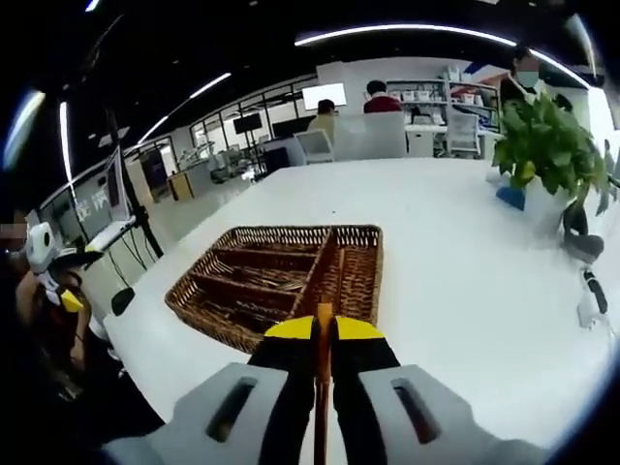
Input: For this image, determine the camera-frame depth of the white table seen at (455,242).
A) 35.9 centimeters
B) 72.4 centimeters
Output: A)
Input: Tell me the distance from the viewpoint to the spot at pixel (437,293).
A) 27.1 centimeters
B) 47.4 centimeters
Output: A)
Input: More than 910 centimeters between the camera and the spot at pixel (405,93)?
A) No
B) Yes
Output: A)
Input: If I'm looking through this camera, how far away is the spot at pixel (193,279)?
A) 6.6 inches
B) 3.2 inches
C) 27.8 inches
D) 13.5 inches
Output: D)
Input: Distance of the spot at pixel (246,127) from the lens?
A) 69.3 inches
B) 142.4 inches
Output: B)
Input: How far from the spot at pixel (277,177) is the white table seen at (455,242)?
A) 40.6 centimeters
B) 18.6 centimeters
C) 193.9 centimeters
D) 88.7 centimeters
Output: D)
